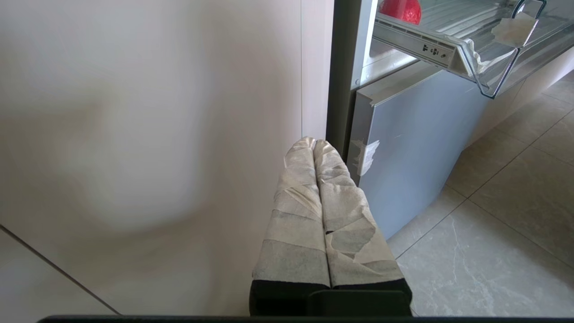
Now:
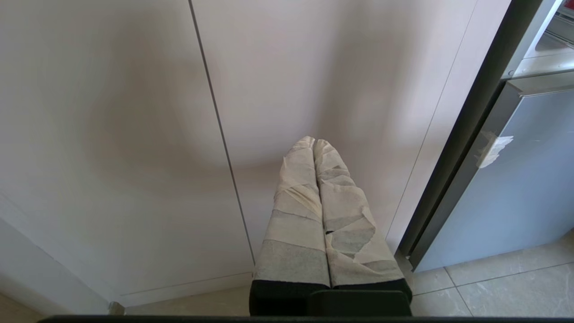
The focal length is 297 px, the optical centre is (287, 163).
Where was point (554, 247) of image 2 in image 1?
[437, 203]
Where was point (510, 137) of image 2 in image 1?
[376, 142]
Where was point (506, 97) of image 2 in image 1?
[360, 107]
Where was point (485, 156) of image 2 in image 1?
[362, 164]
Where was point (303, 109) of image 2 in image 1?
[145, 189]
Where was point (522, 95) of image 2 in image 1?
[373, 104]
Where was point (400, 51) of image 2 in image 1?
[237, 92]
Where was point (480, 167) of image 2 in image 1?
[361, 174]
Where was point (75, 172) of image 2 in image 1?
out of view
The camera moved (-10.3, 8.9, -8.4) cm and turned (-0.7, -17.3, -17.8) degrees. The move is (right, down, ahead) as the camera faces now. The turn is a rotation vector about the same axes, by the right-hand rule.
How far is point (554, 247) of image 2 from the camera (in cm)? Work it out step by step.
In image 1: (437, 203)
Lens distortion: small
Corrected for the turn = (437, 203) rotated by (0.7, 17.3, 17.8) degrees = (546, 278)
Shift in y = 278 - 247 = 31 px
Pixels from centre = 278 - 163 = 115 px
Depth = (focal length · move down - pixels from centre · move ahead) / shift = (297 · 8.9 - 115 · (-8.4)) / 31 = (2643.3 - (-966)) / 31 = 3609.3 / 31 = 116.4 cm
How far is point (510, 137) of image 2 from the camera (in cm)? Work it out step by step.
In image 1: (376, 142)
Lens distortion: small
Corrected for the turn = (376, 142) rotated by (0.7, 17.3, 17.8) degrees = (489, 183)
Shift in y = 183 - 137 = 46 px
Pixels from centre = 183 - 163 = 20 px
Depth = (focal length · move down - pixels from centre · move ahead) / shift = (297 · 8.9 - 20 · (-8.4)) / 46 = (2643.3 - (-168)) / 46 = 2811.3 / 46 = 61.1 cm
